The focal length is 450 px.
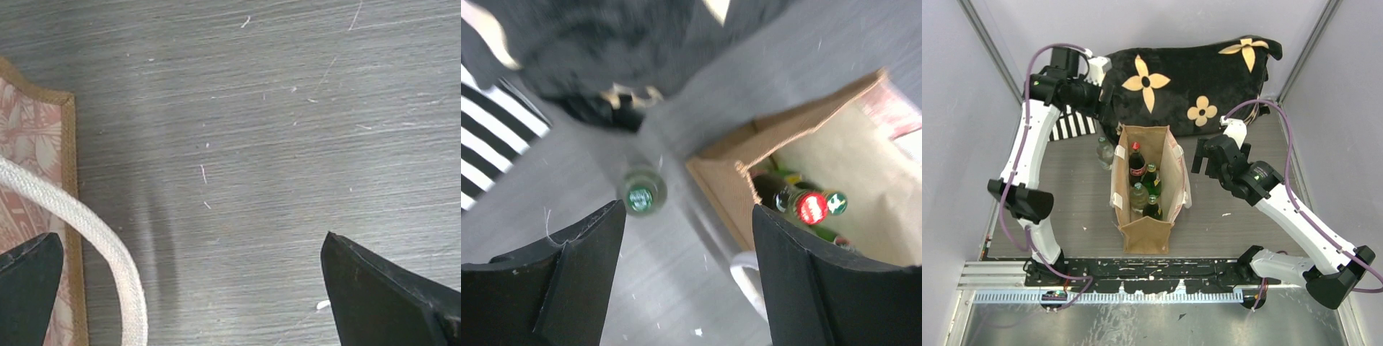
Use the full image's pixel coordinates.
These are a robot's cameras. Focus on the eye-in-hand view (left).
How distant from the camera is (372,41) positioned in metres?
0.392

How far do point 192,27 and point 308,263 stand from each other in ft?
0.738

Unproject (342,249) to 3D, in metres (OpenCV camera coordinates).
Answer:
(0.032, 0.022, 0.133)

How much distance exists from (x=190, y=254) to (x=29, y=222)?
0.147 metres

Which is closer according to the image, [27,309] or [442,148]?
[27,309]

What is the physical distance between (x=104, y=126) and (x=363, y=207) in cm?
23.0

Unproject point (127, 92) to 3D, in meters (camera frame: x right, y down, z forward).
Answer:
(-0.091, -0.070, 0.395)

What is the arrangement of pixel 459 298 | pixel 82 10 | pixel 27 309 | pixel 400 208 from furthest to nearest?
pixel 82 10 → pixel 400 208 → pixel 27 309 → pixel 459 298

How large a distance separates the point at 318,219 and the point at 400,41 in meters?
0.163

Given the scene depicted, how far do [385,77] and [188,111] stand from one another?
0.167 m

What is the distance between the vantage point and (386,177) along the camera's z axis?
38.1 centimetres

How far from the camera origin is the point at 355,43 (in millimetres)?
392

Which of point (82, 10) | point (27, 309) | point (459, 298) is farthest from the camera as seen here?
point (82, 10)

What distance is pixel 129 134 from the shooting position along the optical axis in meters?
0.391

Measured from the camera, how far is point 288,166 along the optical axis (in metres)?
0.384

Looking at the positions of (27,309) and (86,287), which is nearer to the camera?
(27,309)

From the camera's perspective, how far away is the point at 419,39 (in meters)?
0.391

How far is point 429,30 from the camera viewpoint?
392 mm

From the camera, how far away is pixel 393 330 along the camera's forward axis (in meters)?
0.099

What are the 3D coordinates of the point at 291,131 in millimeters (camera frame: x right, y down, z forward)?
(50, -34, 387)

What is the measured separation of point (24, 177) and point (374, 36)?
0.314 m

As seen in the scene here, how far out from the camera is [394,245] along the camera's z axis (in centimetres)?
37.5

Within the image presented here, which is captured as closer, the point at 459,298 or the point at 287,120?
the point at 459,298
